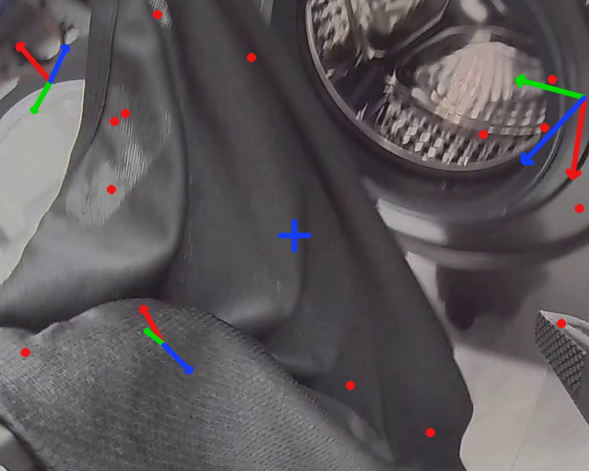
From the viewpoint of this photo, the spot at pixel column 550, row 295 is 339 millimeters away.
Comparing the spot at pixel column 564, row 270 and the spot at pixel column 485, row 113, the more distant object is the spot at pixel column 485, row 113.
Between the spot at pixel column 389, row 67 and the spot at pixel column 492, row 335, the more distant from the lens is the spot at pixel column 389, row 67.
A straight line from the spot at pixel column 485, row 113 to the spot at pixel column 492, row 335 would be 353 millimeters long.
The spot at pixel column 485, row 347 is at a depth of 519 millimeters.
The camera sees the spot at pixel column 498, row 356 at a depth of 516 millimeters.
